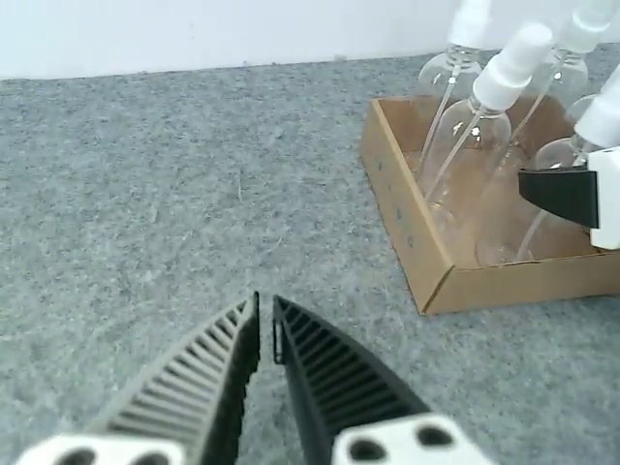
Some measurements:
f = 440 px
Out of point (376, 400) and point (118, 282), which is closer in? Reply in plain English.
When point (376, 400) and point (118, 282) are compared by distance to the camera, the closer is point (376, 400).

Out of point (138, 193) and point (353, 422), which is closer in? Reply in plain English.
When point (138, 193) and point (353, 422) are compared by distance to the camera, the closer is point (353, 422).

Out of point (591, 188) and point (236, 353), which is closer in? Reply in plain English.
When point (591, 188) and point (236, 353) are compared by distance to the camera, the closer is point (236, 353).

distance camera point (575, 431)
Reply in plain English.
Looking through the camera, point (575, 431) is about 24 cm away.

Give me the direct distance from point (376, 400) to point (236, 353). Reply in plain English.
The direct distance between point (376, 400) and point (236, 353) works out to 3 cm.

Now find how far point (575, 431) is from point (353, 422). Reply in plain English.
Point (353, 422) and point (575, 431) are 22 cm apart.

